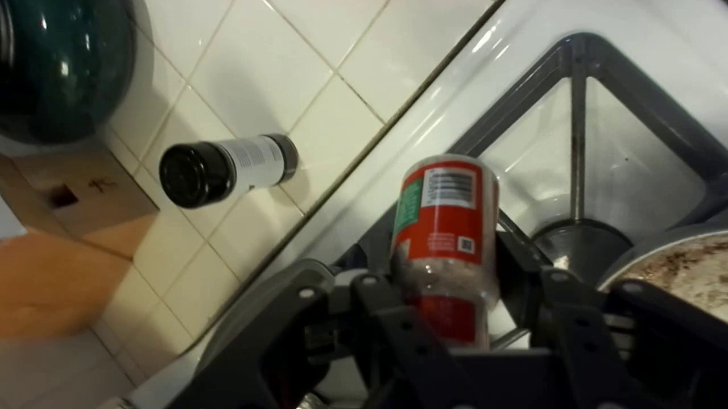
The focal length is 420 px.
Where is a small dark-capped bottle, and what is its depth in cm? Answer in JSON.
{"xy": [211, 171], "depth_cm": 27.4}
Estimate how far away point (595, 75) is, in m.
0.260
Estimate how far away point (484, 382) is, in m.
0.084
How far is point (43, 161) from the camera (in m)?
0.396
